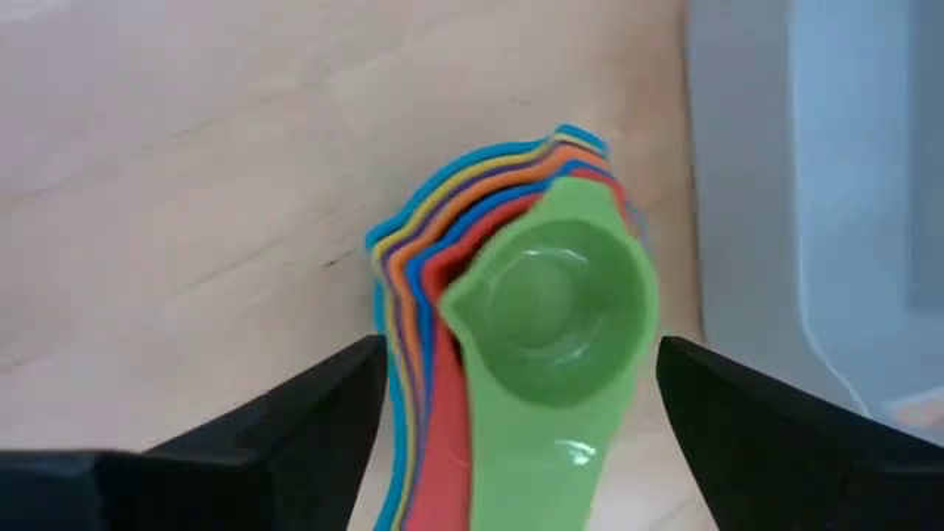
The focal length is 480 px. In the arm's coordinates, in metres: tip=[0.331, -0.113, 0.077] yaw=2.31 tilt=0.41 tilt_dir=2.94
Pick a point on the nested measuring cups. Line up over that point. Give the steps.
Nested measuring cups: pixel (515, 319)
Where the gripper would land: (500, 341)
Error right in the picture ≈ 0.006 m
Error up in the picture ≈ 0.005 m
Picture right, in the arm's axes = (cos(yaw), sin(yaw)) = (cos(2.31), sin(2.31)) = (-0.674, 0.739)
Picture up, in the arm's axes = (-sin(yaw), cos(yaw)) = (-0.739, -0.674)
Move = error right × picture right + error up × picture up = 0.006 × (-0.674, 0.739) + 0.005 × (-0.739, -0.674) = (-0.008, 0.001) m
New position = tip + move = (0.331, -0.113) + (-0.008, 0.001) = (0.323, -0.112) m
Length of the move = √((-0.008)² + 0.001²) = 0.008 m
Already lined up (within 0.02 m)? 0.008 < 0.02, so yes
